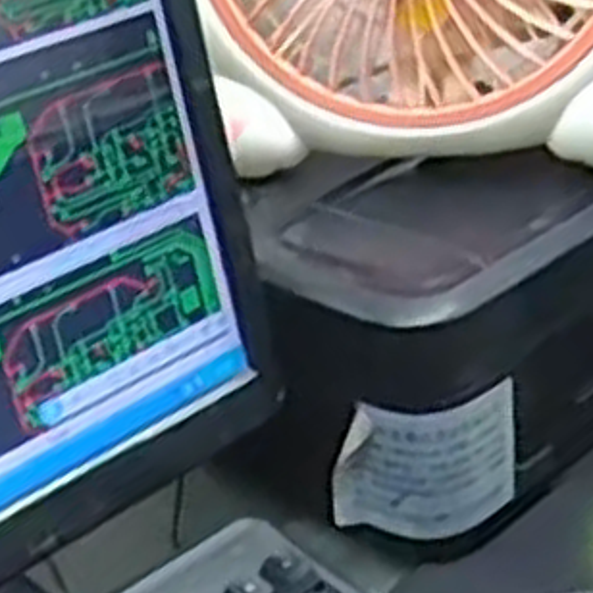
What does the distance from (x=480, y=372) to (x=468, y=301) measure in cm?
3.5

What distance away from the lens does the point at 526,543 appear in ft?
1.99

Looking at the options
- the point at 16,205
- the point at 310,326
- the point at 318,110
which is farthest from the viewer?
the point at 318,110

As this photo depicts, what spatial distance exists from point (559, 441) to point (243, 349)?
169 millimetres

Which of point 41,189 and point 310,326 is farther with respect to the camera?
point 310,326

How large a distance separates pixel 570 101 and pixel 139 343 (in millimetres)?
221

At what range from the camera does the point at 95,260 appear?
50.5 centimetres

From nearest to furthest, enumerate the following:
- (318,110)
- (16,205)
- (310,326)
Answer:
(16,205) → (310,326) → (318,110)

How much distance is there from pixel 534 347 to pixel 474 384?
43 millimetres

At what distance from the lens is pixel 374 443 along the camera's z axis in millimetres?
564

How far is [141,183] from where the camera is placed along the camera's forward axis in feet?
1.68

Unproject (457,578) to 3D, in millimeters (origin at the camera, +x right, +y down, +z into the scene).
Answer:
(69, 120, 594)

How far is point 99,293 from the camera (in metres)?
0.51

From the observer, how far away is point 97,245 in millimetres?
505

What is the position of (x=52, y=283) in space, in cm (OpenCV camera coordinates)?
(-9.0, -0.5, 49.3)

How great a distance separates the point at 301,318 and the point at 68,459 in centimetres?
11.4

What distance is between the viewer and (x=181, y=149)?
1.716 ft

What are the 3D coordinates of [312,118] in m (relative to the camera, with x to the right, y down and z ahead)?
(0.007, -0.082, 0.619)

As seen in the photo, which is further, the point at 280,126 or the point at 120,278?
the point at 280,126

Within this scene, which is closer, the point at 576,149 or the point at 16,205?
the point at 16,205

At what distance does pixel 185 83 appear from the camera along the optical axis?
520 mm

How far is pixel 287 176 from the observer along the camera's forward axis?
2.165ft

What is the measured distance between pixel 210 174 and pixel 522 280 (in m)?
0.14
